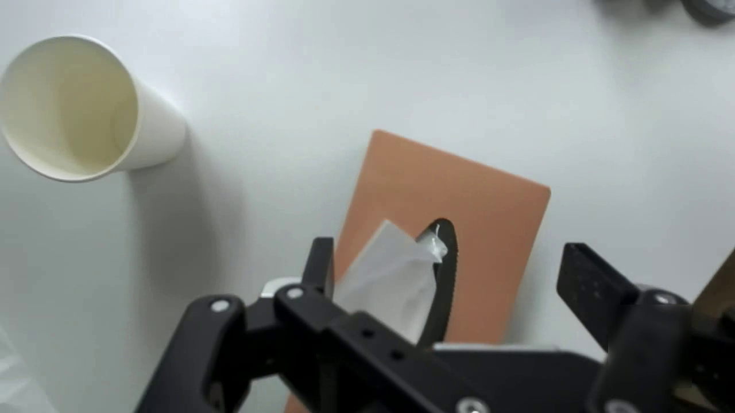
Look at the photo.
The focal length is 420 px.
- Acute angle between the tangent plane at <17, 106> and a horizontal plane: 72°
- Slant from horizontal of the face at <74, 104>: 87°
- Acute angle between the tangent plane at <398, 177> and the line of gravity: 88°
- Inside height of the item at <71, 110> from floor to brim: 102 millimetres
